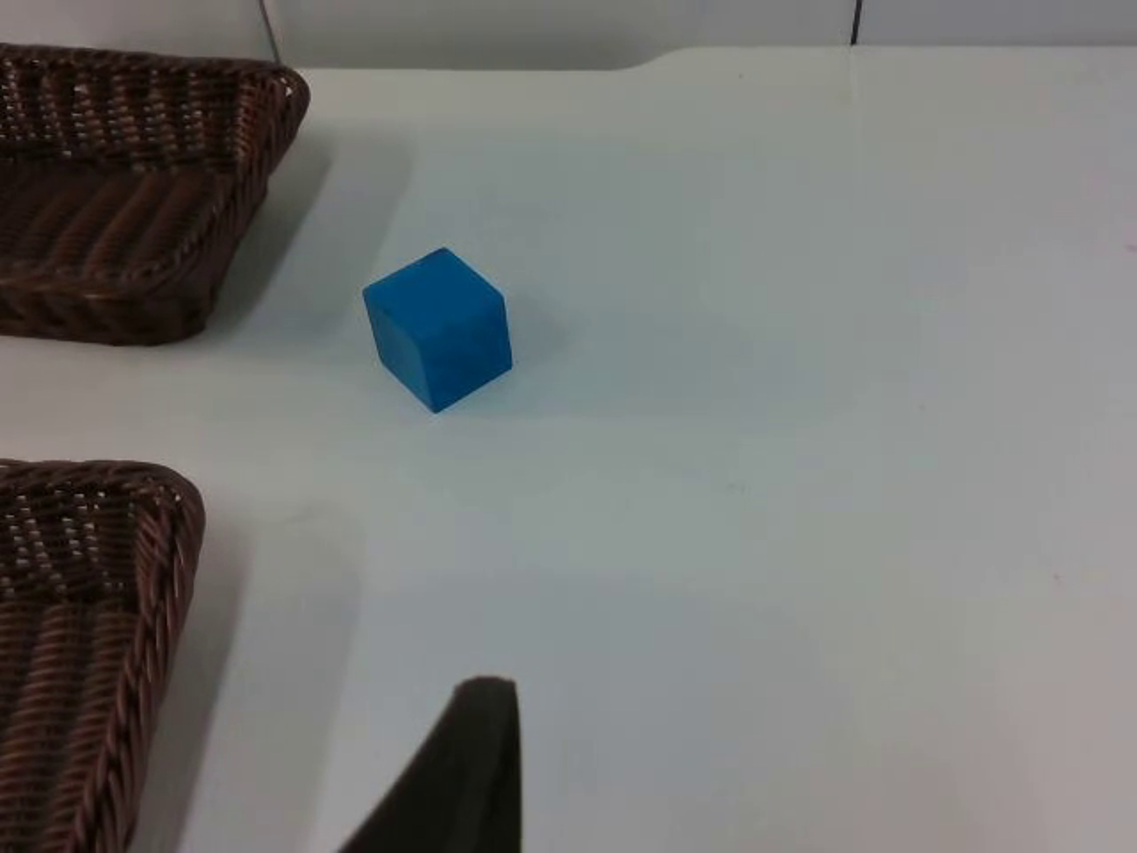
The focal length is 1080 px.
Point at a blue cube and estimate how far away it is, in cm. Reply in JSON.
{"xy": [436, 315], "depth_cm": 50.0}
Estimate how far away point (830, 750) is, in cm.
40.4
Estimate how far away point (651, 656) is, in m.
0.434
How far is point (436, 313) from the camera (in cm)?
50.1
